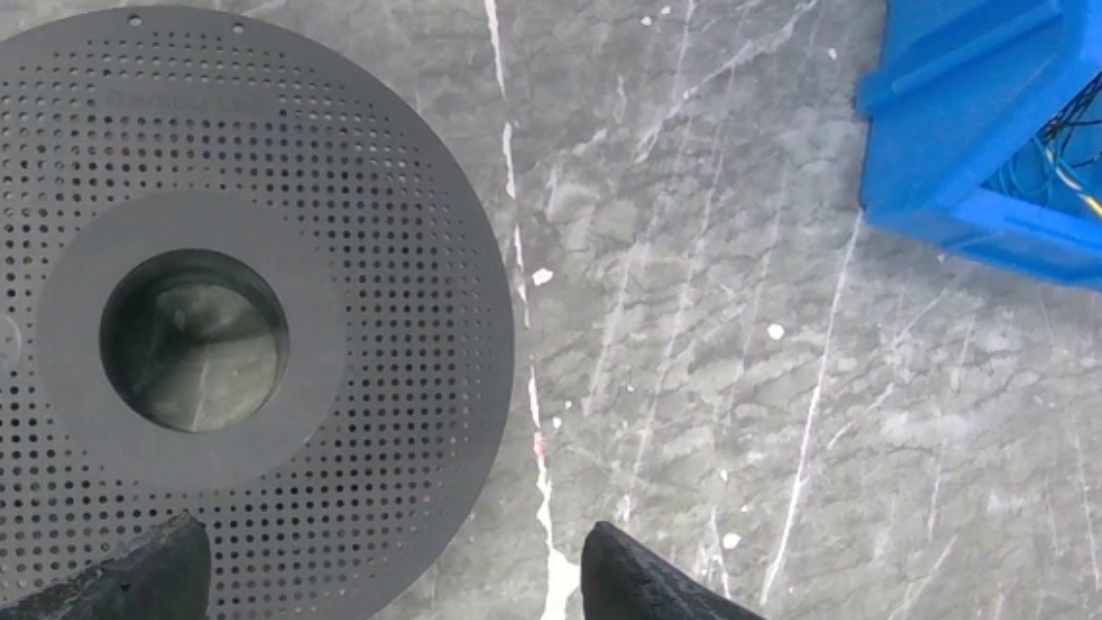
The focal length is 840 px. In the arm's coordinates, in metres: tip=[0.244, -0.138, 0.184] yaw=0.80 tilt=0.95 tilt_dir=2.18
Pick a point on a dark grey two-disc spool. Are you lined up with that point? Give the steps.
Dark grey two-disc spool: at (159, 150)
Going straight down, the gripper lands at: (315, 500)
Offset right in the image ≈ -0.049 m
Offset up in the image ≈ 0.103 m
Image right, in the arm's axes = (cos(yaw), sin(yaw)) = (cos(0.80), sin(0.80)) = (0.697, 0.717)
Image up, in the arm's axes = (-sin(yaw), cos(yaw)) = (-0.717, 0.697)
Move = offset right · image right + offset up · image up = -0.049 · (0.697, 0.717) + 0.103 · (-0.717, 0.697) = (-0.108, 0.037) m
Goal = tip + move = (0.244, -0.138) + (-0.108, 0.037) = (0.136, -0.101) m
Length of the move = √((-0.108)² + 0.037²) = 0.114 m
Lined up (within 0.02 m)? 0.114 ≥ 0.02, so no
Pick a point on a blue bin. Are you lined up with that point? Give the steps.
Blue bin: at (996, 24)
Going straight down, the gripper lands at: (315, 500)
Offset right in the image ≈ 0.246 m
Offset up in the image ≈ 0.176 m
Image right, in the arm's axes = (cos(yaw), sin(yaw)) = (cos(0.80), sin(0.80)) = (0.697, 0.717)
Image up, in the arm's axes = (-sin(yaw), cos(yaw)) = (-0.717, 0.697)
Move = offset right · image right + offset up · image up = 0.246 · (0.697, 0.717) + 0.176 · (-0.717, 0.697) = (0.045, 0.299) m
Goal = tip + move = (0.244, -0.138) + (0.045, 0.299) = (0.289, 0.161) m
Length of the move = √(0.045² + 0.299²) = 0.302 m
Lined up (within 0.02 m)? 0.302 ≥ 0.02, so no
